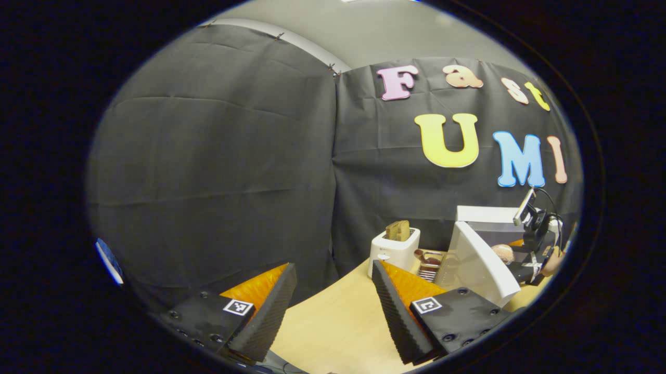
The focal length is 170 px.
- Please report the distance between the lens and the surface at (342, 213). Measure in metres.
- The surface at (342, 213) sits about 0.984 metres away.
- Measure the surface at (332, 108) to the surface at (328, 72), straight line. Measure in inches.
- My estimate is 17.0 inches.
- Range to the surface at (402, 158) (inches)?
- The depth is 30.9 inches.
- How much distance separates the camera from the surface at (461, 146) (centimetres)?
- Its depth is about 61.5 centimetres.
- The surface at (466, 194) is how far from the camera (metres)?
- It's 0.612 metres away.
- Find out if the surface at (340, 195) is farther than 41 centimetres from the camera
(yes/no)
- Yes
